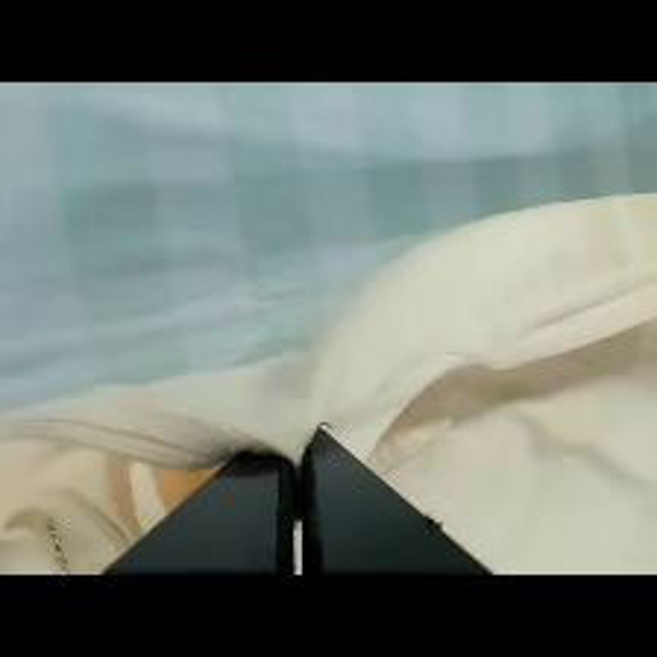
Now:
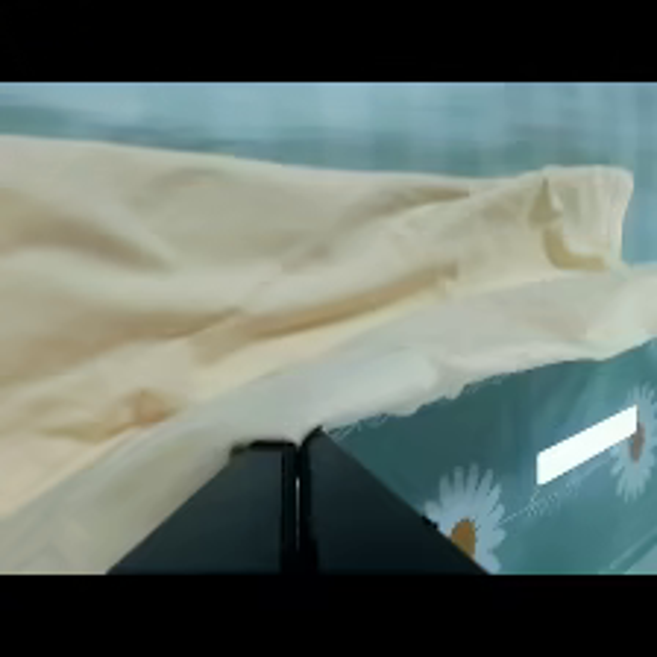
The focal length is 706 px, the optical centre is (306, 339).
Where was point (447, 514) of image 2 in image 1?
out of view
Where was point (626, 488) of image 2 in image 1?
out of view
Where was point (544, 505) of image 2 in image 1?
out of view
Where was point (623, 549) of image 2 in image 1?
out of view
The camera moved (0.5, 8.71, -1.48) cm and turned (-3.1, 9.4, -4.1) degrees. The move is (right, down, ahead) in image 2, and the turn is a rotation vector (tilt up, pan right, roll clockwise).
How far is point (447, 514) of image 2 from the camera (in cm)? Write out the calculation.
In image 1: out of view, so can't triangulate
Depth ≈ 50.7 cm
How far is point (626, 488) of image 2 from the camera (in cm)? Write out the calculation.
In image 1: out of view, so can't triangulate
Depth ≈ 70.6 cm
